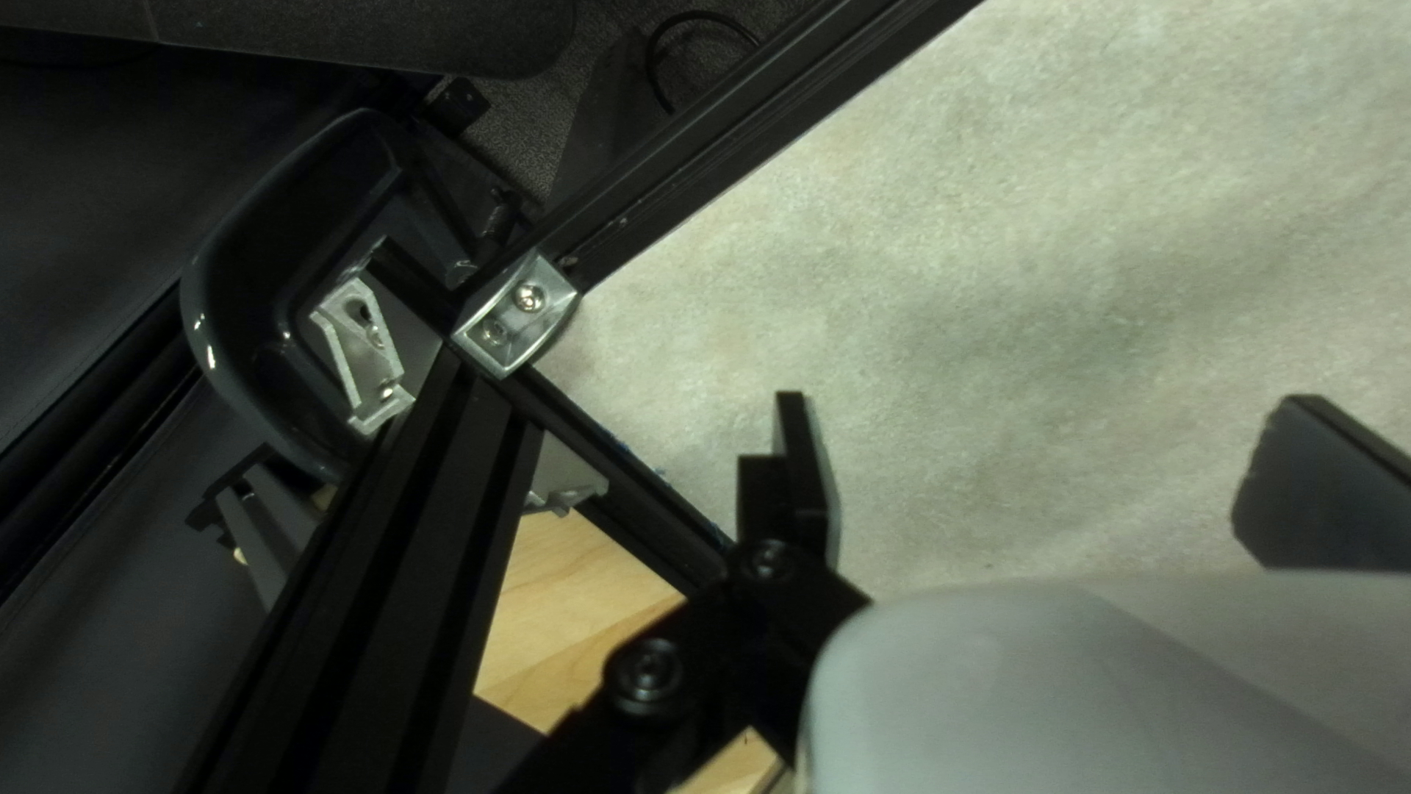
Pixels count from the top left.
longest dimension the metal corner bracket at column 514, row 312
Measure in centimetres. 3.5cm
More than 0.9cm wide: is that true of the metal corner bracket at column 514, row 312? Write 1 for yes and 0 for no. 1
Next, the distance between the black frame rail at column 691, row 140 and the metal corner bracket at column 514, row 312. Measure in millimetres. 70mm
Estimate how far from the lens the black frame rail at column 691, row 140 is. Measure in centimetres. 20.6cm
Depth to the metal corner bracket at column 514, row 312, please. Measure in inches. 8.9in
